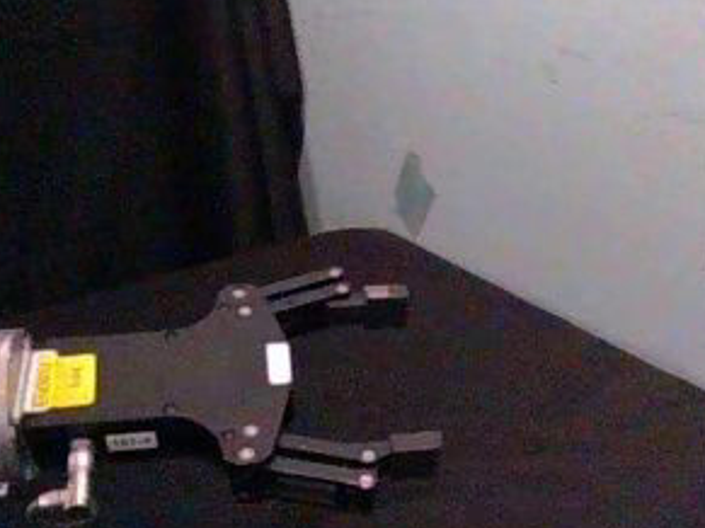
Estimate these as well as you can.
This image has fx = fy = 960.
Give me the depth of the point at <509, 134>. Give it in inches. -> 26.4 inches
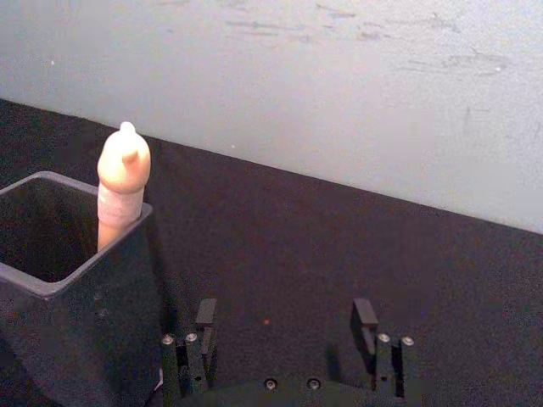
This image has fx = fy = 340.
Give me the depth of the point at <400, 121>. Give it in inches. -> 13.8 inches
